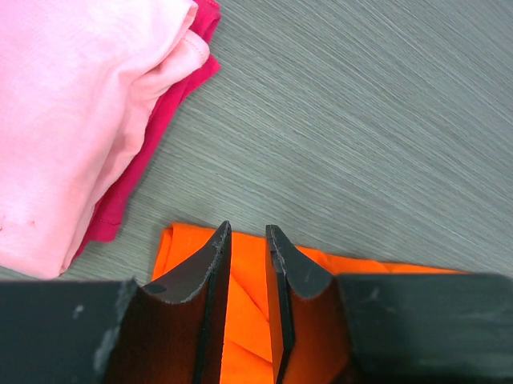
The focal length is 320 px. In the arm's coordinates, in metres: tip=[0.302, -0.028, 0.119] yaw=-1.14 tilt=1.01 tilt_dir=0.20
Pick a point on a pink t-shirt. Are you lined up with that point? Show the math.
Pink t-shirt: pixel (88, 66)
Where the gripper would land if it went straight down: (206, 228)
Gap right in the image ≈ -0.081 m
Gap up in the image ≈ 0.097 m
Image right, in the arm's axes = (cos(yaw), sin(yaw)) = (cos(-1.14), sin(-1.14)) = (0.418, -0.909)
Image up, in the arm's axes = (-sin(yaw), cos(yaw)) = (0.909, 0.418)
Move = gap right × image right + gap up × image up = -0.081 × (0.418, -0.909) + 0.097 × (0.909, 0.418) = (0.054, 0.114) m
Target = tip + move = (0.302, -0.028) + (0.054, 0.114) = (0.356, 0.086) m
Distance to move = √(0.054² + 0.114²) = 0.126 m
Lined up (within 0.02 m)? 0.126 ≥ 0.02, so no
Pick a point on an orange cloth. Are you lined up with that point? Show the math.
Orange cloth: pixel (246, 352)
Where the gripper would land if it went straight down: (206, 228)
Gap right in the image ≈ 0.033 m
Gap up in the image ≈ -0.099 m
Image right, in the arm's axes = (cos(yaw), sin(yaw)) = (cos(-1.14), sin(-1.14)) = (0.418, -0.909)
Image up, in the arm's axes = (-sin(yaw), cos(yaw)) = (0.909, 0.418)
Move = gap right × image right + gap up × image up = 0.033 × (0.418, -0.909) + (-0.099) × (0.909, 0.418) = (-0.076, -0.071) m
Target = tip + move = (0.302, -0.028) + (-0.076, -0.071) = (0.226, -0.099) m
Distance to move = √((-0.076)² + (-0.071)²) = 0.104 m
Lined up (within 0.02 m)? 0.104 ≥ 0.02, so no
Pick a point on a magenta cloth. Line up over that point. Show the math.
Magenta cloth: pixel (107, 218)
Where the gripper would land if it went straight down: (206, 228)
Gap right in the image ≈ -0.070 m
Gap up in the image ≈ 0.008 m
Image right, in the arm's axes = (cos(yaw), sin(yaw)) = (cos(-1.14), sin(-1.14)) = (0.418, -0.909)
Image up, in the arm's axes = (-sin(yaw), cos(yaw)) = (0.909, 0.418)
Move = gap right × image right + gap up × image up = -0.070 × (0.418, -0.909) + 0.008 × (0.909, 0.418) = (-0.022, 0.067) m
Target = tip + move = (0.302, -0.028) + (-0.022, 0.067) = (0.280, 0.039) m
Distance to move = √((-0.022)² + 0.067²) = 0.071 m
Lined up before moving (within 0.02 m)? 0.071 ≥ 0.02, so no
